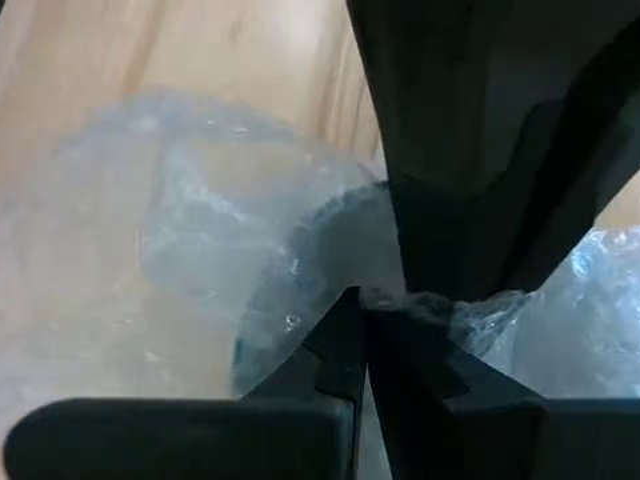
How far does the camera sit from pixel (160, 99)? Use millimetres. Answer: 164 millimeters
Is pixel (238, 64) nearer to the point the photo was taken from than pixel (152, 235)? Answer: Nope
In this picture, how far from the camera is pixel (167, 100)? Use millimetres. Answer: 164 millimeters
